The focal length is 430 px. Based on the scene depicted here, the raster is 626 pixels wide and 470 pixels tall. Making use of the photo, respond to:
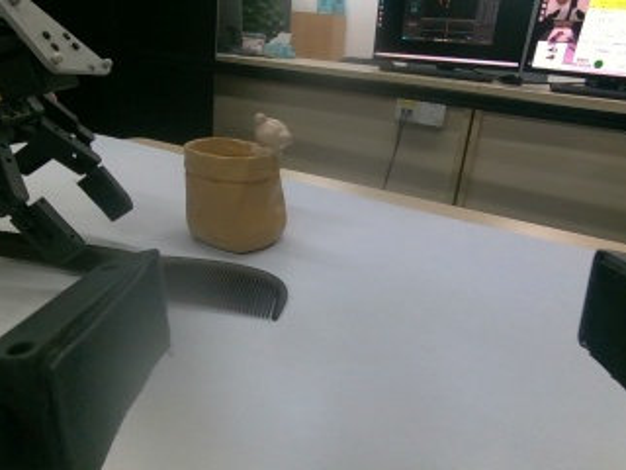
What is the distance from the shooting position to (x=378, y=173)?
1604mm

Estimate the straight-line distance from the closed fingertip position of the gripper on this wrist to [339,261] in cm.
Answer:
23.1

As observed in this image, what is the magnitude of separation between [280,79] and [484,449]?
1.62m

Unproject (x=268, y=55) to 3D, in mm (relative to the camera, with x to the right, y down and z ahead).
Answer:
(-191, -790, 1884)

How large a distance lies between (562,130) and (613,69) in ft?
1.14

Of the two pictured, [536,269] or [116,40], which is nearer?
[536,269]

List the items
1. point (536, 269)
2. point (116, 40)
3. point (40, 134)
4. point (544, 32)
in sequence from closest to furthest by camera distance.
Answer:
point (40, 134) → point (536, 269) → point (116, 40) → point (544, 32)

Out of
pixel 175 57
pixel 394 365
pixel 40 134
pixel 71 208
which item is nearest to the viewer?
pixel 394 365

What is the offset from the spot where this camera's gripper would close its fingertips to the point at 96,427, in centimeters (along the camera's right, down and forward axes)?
(-4.8, 2.4, -4.4)

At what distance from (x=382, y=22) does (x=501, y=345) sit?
1.75 metres

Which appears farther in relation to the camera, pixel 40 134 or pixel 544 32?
pixel 544 32

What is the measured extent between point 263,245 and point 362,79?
1239 millimetres

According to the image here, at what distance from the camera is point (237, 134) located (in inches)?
72.46

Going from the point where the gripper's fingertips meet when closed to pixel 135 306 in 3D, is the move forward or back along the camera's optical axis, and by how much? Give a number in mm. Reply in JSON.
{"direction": "back", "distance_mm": 31}

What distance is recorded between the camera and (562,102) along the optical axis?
3.279 ft

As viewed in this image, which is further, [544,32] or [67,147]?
[544,32]

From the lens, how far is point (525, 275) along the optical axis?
33.5 cm

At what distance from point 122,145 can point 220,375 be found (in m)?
0.50

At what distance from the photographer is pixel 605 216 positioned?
1309 mm

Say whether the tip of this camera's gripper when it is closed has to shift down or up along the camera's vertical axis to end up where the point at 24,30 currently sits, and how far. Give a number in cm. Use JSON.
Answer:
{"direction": "up", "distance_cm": 12.3}

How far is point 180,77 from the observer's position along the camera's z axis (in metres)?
1.26

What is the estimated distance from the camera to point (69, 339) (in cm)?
6.2

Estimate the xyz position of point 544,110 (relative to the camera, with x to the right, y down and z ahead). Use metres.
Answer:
(0.568, -0.304, 1.008)

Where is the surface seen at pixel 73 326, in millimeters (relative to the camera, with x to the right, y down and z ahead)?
(-35, 13, 64)

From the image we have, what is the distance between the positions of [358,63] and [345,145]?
0.42 metres

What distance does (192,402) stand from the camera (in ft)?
0.68

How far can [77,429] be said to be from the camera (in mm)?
63
